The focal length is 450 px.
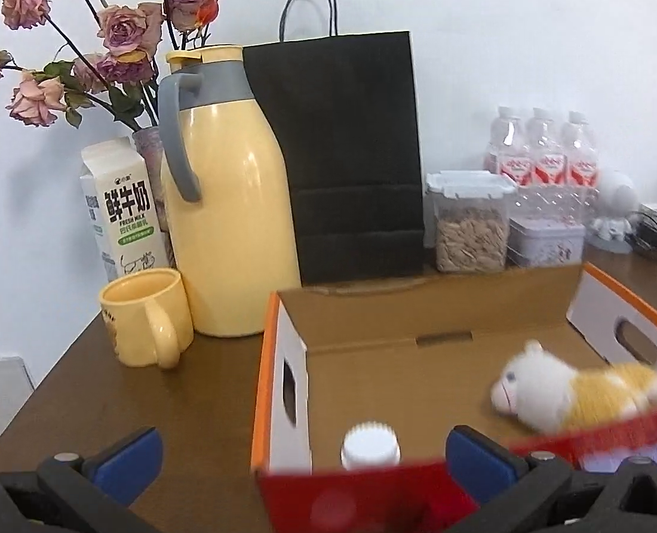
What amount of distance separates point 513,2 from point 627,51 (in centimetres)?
23.2

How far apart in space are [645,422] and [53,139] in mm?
841

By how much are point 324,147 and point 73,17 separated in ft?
1.589

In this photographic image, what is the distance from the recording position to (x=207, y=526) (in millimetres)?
240

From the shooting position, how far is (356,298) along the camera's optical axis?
41.0 cm

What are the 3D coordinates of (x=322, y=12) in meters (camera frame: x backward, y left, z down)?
(-0.583, 0.004, -0.377)

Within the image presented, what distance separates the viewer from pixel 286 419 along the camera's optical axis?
0.901ft

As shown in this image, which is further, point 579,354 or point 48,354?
point 48,354

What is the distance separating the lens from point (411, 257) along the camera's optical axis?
0.591 meters

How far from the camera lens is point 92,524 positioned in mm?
59

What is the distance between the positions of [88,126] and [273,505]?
0.665 metres

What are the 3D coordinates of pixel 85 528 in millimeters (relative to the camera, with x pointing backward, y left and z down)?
(-60, 43, 45)

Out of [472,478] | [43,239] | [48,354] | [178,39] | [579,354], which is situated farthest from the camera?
[48,354]

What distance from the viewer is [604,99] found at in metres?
0.617

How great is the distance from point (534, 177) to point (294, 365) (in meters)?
0.485

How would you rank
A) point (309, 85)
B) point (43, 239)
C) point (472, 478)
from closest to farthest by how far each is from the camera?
point (472, 478) < point (309, 85) < point (43, 239)

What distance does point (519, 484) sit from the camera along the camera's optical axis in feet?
0.253

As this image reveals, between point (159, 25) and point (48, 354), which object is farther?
point (48, 354)

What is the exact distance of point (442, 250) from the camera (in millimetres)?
583

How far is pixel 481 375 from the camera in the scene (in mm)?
372

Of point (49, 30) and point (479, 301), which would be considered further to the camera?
point (49, 30)

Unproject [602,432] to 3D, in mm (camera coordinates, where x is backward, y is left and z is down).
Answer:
(-201, -155, 86)

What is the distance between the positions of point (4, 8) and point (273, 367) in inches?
21.21
